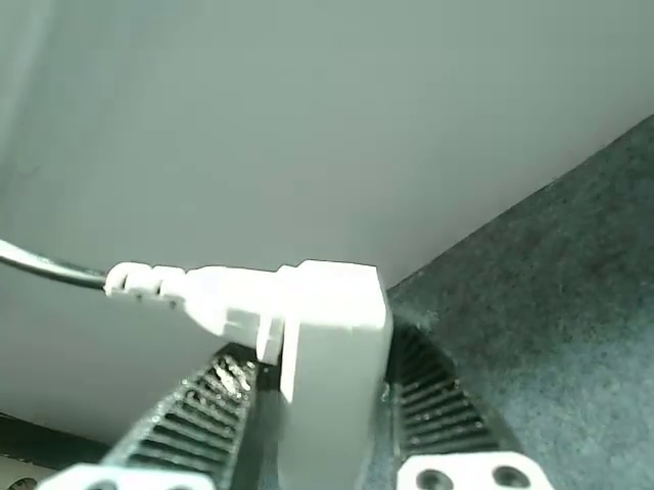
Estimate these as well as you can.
### What's the depth to the point at x=522, y=174? Give it in inches.
10.5 inches

### What's the depth to the point at x=541, y=373? Give it in inches.
8.7 inches

### What's the depth to the point at x=343, y=331? Give it in inches.
3.7 inches

